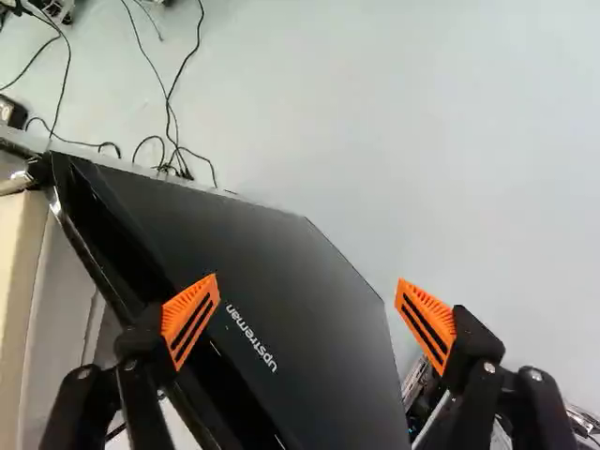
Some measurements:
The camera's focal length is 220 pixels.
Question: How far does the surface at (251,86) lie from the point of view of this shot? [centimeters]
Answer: 104.2

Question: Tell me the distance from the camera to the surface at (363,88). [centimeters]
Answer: 90.7

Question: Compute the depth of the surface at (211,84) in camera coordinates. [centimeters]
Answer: 110.1

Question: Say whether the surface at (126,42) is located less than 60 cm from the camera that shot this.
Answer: No.

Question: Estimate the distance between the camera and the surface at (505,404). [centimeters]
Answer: 9.8

